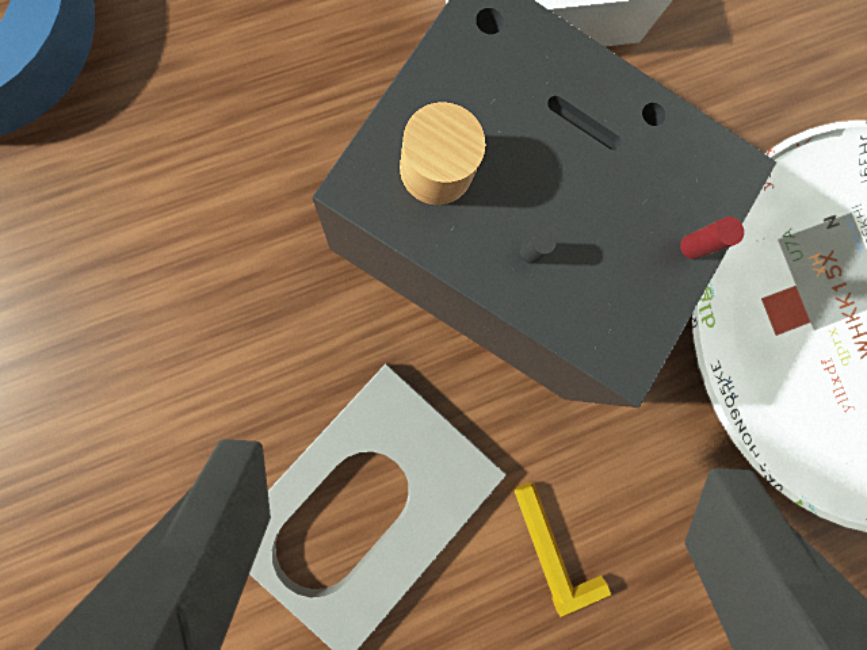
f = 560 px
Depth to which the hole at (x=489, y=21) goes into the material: 0.7 cm
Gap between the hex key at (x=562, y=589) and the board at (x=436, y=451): 0.8 cm
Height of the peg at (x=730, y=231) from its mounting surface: 1.9 cm
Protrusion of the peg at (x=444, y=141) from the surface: 2.0 cm
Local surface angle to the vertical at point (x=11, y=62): 90°
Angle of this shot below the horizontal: 82°
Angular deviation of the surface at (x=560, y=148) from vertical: 90°
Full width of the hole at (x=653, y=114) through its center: 0.8 cm
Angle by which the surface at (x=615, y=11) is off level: 90°
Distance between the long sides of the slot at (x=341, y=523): 3.3 cm
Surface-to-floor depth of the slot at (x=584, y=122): 0.4 cm
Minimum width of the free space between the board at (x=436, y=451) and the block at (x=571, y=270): 2.8 cm
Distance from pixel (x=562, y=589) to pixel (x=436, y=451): 7.5 cm
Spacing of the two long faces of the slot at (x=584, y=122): 0.5 cm
